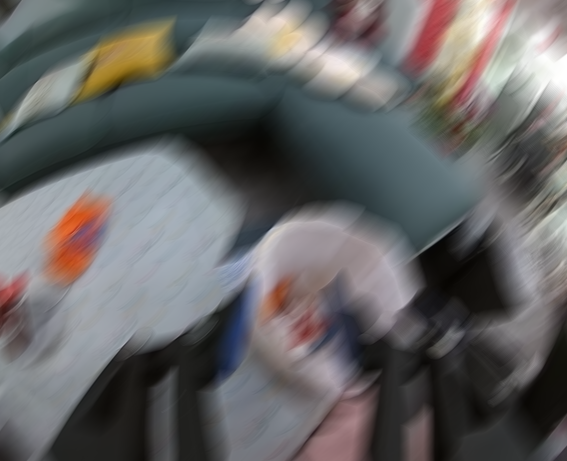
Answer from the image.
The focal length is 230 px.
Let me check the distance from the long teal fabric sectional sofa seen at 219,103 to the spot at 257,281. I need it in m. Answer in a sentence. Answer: Taking depth into account, the long teal fabric sectional sofa seen at 219,103 and the spot at 257,281 are 0.754 meters apart.
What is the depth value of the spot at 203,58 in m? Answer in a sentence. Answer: By my estimate, the spot at 203,58 is 0.736 meters from the camera.
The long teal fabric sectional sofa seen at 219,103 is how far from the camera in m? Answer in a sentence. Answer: The depth of the long teal fabric sectional sofa seen at 219,103 is 0.762 meters.
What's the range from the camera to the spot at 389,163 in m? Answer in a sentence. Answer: The range from the camera to the spot at 389,163 is 0.618 meters.
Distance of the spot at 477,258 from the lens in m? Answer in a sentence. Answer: From where the picture was taken, the spot at 477,258 is about 0.679 meters away.
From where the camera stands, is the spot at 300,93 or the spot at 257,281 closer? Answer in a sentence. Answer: Measured from the camera, the closer of the spot at 300,93 and the spot at 257,281 is the spot at 257,281.
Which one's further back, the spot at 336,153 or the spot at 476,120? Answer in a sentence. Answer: Of the two, the spot at 336,153 and the spot at 476,120, the farther is the spot at 476,120.
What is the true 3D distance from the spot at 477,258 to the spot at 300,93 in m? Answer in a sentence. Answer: Taking depth into account, the spot at 477,258 and the spot at 300,93 are 0.954 meters apart.
